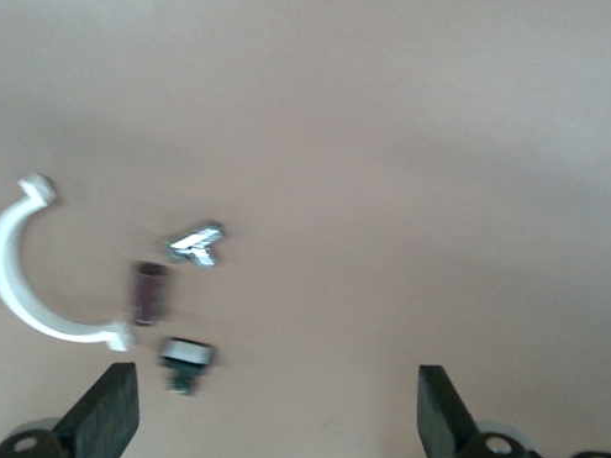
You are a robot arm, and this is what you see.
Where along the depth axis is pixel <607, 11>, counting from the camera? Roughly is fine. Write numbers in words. forty-one centimetres
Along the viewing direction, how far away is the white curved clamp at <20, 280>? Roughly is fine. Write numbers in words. fifty-one centimetres
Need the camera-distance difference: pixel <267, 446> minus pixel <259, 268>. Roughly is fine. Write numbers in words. eight centimetres
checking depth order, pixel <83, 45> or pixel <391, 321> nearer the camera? pixel <83, 45>
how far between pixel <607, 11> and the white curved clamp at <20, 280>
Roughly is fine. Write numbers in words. sixty-three centimetres
